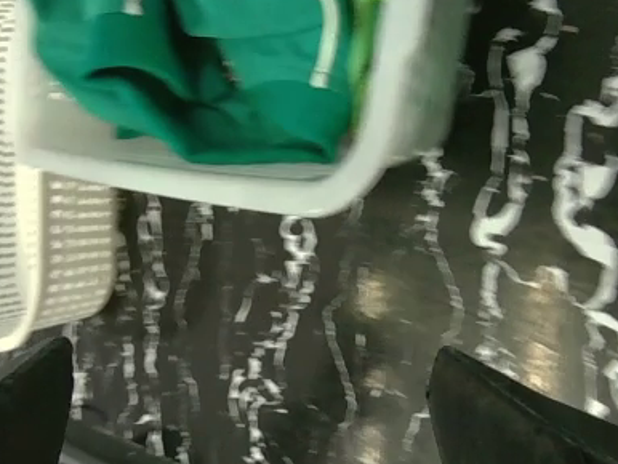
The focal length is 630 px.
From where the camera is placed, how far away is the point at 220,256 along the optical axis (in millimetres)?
443

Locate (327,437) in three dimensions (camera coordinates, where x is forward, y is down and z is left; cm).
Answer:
(37.0, 12.3, -1.1)

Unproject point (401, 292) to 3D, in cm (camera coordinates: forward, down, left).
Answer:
(34.3, 3.3, -4.9)

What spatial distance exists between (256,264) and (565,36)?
222mm

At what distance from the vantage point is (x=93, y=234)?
50.5 centimetres

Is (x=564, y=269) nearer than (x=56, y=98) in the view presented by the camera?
Yes

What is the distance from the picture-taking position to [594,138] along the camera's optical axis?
282 millimetres

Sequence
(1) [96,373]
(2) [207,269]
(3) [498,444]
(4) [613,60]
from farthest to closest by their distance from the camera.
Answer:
(1) [96,373]
(2) [207,269]
(4) [613,60]
(3) [498,444]

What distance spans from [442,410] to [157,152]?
0.28 metres

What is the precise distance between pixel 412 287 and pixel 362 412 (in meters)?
0.08

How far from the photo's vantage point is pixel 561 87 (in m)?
0.29

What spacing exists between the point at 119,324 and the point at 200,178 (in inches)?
11.14

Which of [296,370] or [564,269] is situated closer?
[564,269]

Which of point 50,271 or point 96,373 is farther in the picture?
point 96,373

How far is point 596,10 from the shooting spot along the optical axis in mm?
286

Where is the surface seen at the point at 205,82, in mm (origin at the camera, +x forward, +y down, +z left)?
(352, -83, 58)

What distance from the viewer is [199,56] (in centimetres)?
34.6

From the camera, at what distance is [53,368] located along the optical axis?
0.13 metres

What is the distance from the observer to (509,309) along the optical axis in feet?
0.99

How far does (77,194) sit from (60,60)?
0.12 m

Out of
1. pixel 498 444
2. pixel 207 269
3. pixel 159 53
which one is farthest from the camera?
pixel 207 269

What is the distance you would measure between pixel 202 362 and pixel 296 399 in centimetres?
9.6

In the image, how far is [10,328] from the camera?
55.4 centimetres
